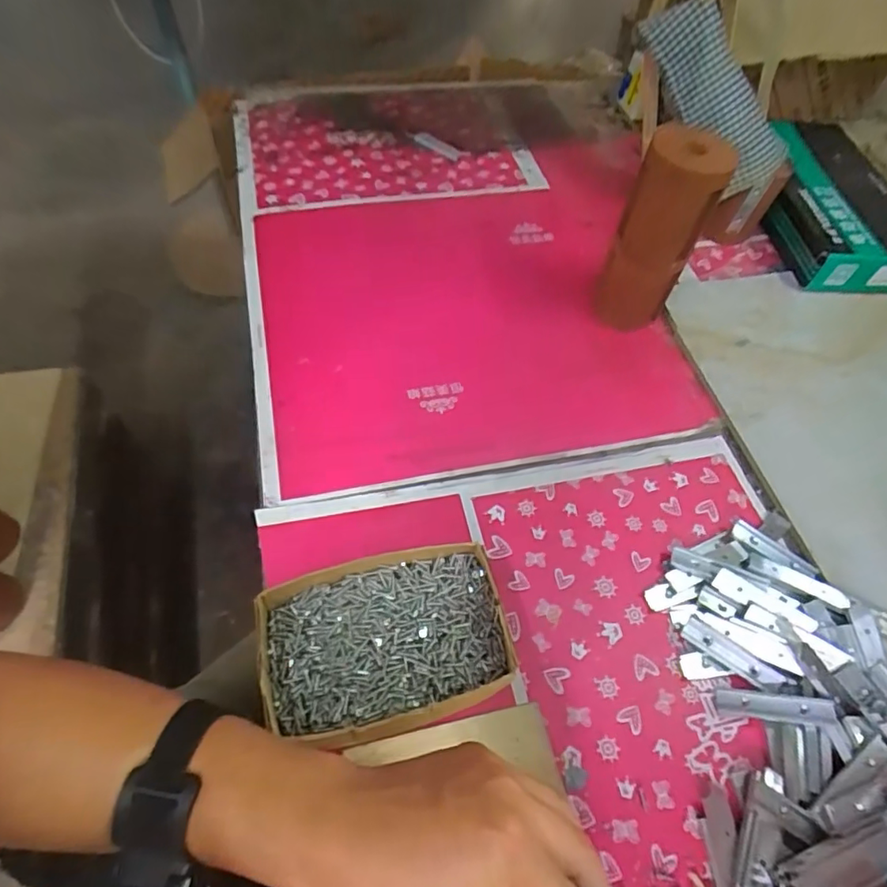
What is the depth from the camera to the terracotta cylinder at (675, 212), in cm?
56.9
